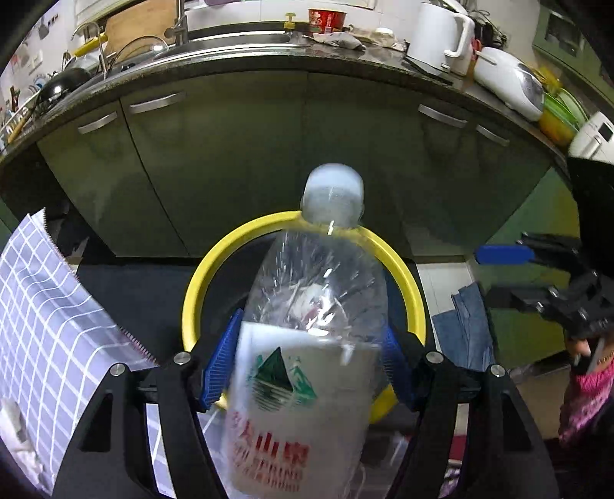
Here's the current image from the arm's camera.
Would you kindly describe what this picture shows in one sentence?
A black gripper with blue pads holds a clear plastic bottle with a white label above a yellow-rimmed dark bin, in a kitchen with green cabinets and a dark countertop.

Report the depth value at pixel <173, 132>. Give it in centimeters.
About 41.0 centimeters.

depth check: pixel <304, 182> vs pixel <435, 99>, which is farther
Pixel <304, 182>.

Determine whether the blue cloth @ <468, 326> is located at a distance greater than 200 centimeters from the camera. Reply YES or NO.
NO.

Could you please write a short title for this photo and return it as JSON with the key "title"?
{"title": "Gripper Holding a Plastic Bottle in a Kitchen"}

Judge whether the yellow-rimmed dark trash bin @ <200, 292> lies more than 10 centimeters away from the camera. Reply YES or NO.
YES.

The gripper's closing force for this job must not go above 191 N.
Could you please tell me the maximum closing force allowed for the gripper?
191 N

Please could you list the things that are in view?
A gripper, a plastic bottle, a yellow-rimmed bin, green cabinets, a countertop with a sink and a white kettle, a checkered cloth, and a second gripper at the right.

